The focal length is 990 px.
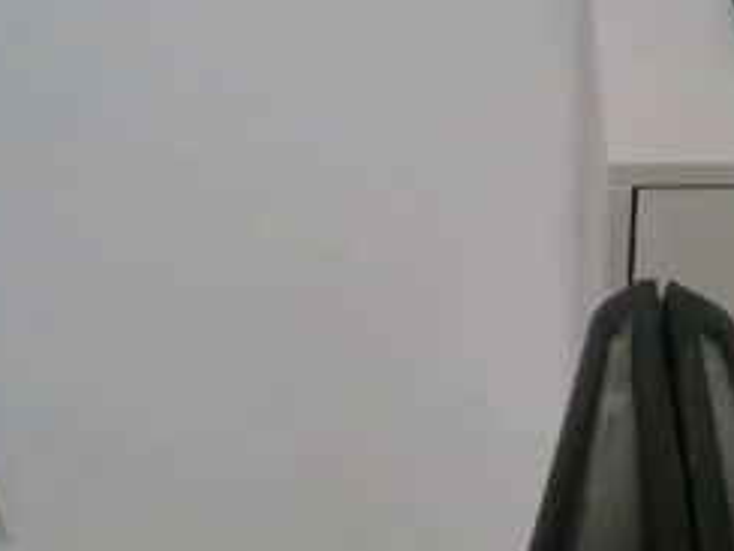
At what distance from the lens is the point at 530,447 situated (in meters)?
0.837

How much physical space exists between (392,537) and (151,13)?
0.518 metres

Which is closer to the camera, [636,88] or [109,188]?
[636,88]

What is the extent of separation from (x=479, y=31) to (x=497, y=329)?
0.787 feet

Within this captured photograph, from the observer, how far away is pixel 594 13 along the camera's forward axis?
1.572 feet

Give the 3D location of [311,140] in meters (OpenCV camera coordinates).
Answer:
(-0.034, -0.092, 0.714)

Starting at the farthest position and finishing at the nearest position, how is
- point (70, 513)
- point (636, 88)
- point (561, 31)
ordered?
point (70, 513)
point (561, 31)
point (636, 88)

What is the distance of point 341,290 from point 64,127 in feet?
0.712

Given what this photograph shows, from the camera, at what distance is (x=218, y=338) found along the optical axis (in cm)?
82.6

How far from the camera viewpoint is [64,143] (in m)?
0.741

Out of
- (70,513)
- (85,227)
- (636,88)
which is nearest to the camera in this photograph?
(636,88)

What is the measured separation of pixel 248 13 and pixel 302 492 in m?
0.443

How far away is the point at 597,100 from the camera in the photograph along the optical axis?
0.418 m

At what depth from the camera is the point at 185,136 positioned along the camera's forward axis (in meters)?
0.726

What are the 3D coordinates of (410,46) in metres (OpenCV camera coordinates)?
(0.031, -0.149, 0.665)

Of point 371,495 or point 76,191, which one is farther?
point 371,495

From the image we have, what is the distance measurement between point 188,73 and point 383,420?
325mm

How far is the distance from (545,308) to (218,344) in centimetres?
26.5

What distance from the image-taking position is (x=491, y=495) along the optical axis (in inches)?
35.31

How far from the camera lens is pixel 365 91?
687 millimetres

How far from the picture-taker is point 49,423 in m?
0.903

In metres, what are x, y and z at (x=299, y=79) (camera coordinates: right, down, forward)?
(-0.040, -0.128, 0.689)

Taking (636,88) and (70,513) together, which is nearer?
(636,88)
